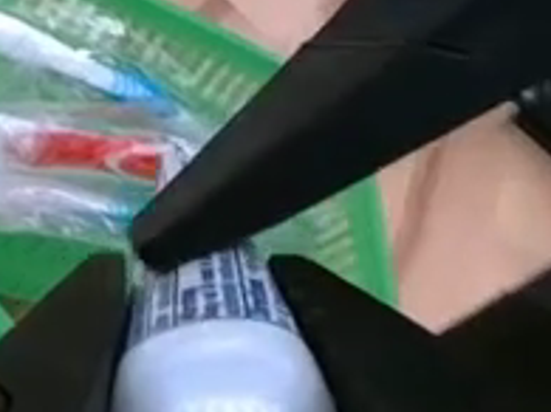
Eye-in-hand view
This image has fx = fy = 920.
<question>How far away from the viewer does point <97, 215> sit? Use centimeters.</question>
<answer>About 23.5 centimeters from the camera.</answer>
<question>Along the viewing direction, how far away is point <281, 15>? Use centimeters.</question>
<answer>Roughly 47.6 centimeters from the viewpoint.</answer>
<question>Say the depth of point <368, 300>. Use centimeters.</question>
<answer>I'd estimate 9.4 centimeters.</answer>
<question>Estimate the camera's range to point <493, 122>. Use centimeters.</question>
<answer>Looks like 55.4 centimeters.</answer>
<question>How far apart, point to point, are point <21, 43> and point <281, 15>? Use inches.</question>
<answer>9.6 inches</answer>
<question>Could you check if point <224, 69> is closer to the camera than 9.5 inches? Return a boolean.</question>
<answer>false</answer>
